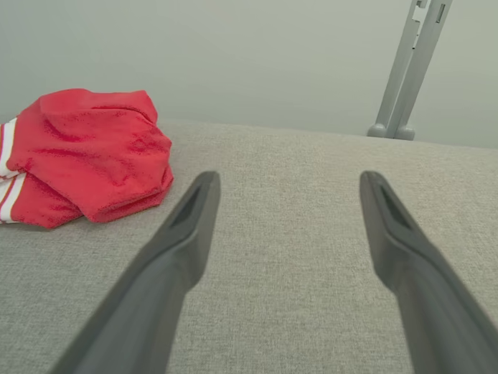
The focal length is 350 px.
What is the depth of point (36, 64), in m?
0.662
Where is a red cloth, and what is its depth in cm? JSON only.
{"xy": [89, 144], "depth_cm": 26.5}
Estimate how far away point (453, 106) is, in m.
0.764
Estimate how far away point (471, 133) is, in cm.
79.6
